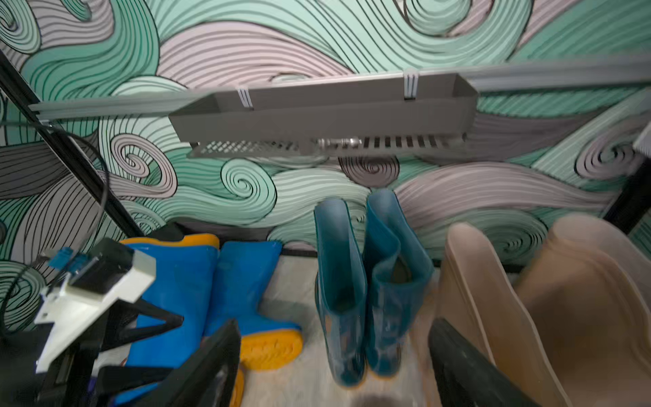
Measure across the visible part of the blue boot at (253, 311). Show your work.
Physical span ≈ 27.6 cm
Opposite edges: (253, 242), (253, 369)
Span in the image = 369 - 242 = 127 px
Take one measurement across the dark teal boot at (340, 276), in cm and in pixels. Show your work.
Physical span ≈ 28.3 cm
Opposite edges: (340, 199), (341, 385)
Span in the image = sqrt((341 - 340)^2 + (385 - 199)^2) = 186 px
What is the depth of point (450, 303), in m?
0.24
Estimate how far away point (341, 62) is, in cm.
37.9
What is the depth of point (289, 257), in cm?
60.9
